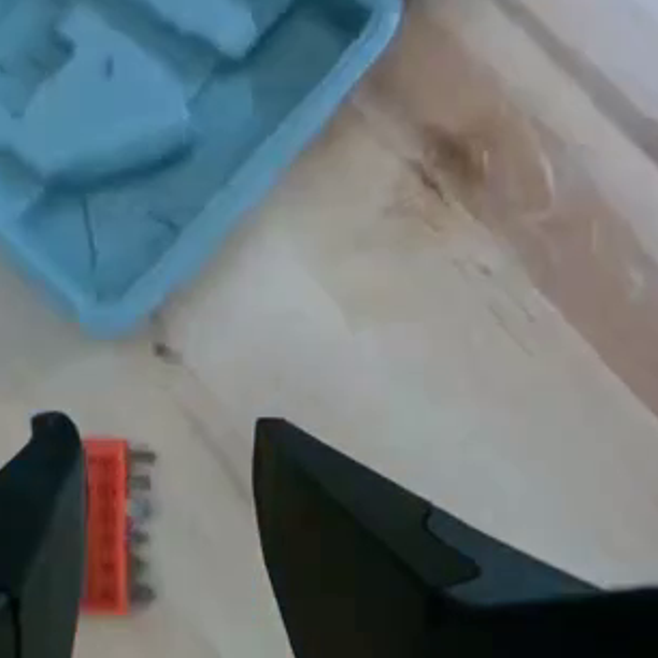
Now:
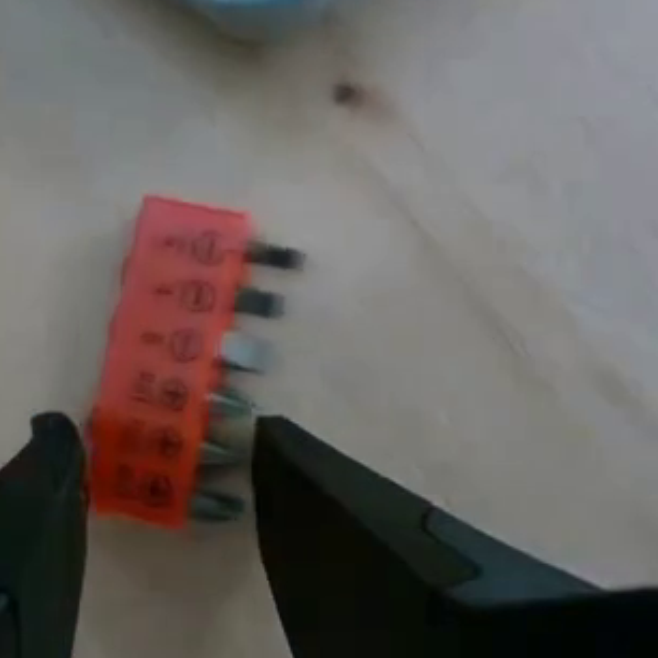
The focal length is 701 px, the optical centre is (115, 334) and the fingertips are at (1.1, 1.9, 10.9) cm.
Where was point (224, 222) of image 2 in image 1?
[116, 446]
